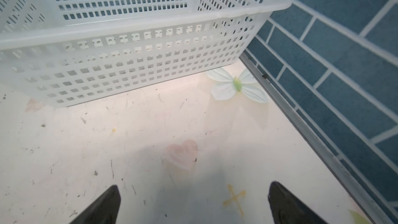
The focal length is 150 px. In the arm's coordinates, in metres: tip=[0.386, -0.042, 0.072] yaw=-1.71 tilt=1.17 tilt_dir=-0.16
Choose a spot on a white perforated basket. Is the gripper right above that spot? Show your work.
White perforated basket: at (137, 24)
Spot straight below the gripper: (186, 206)
Offset right in the picture ≈ -0.044 m
Offset up in the picture ≈ 0.099 m
Picture right, in the arm's axes = (cos(yaw), sin(yaw)) = (cos(-1.71), sin(-1.71)) = (-0.139, -0.990)
Picture up, in the arm's axes = (-sin(yaw), cos(yaw)) = (0.990, -0.139)
Move = offset right × picture right + offset up × picture up = -0.044 × (-0.139, -0.990) + 0.099 × (0.990, -0.139) = (0.104, 0.030) m
Goal = tip + move = (0.386, -0.042) + (0.104, 0.030) = (0.490, -0.012) m
Distance to move = √(0.104² + 0.030²) = 0.108 m
Lined up (within 0.02 m)? 0.108 ≥ 0.02, so no
